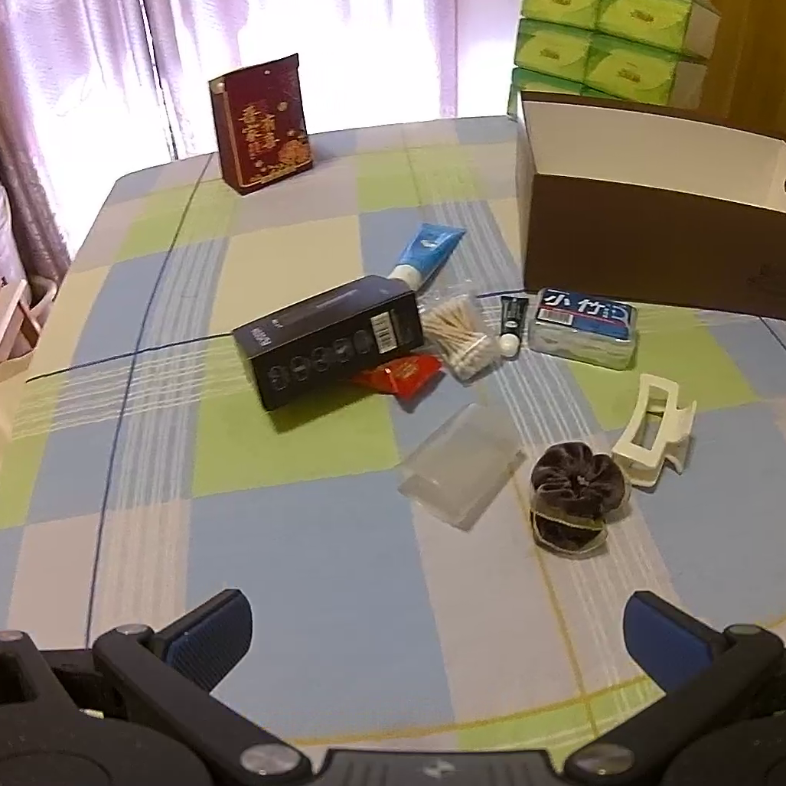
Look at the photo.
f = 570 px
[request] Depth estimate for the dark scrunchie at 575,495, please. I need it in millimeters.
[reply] 339 millimeters
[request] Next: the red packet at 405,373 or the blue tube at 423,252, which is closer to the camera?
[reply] The red packet
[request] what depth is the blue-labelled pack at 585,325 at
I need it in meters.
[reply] 0.429 meters
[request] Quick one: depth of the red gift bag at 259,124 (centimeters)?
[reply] 55.6 centimeters
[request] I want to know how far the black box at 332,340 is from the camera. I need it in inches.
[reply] 15.1 inches
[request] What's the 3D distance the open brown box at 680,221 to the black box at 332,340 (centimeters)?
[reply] 30.6 centimeters
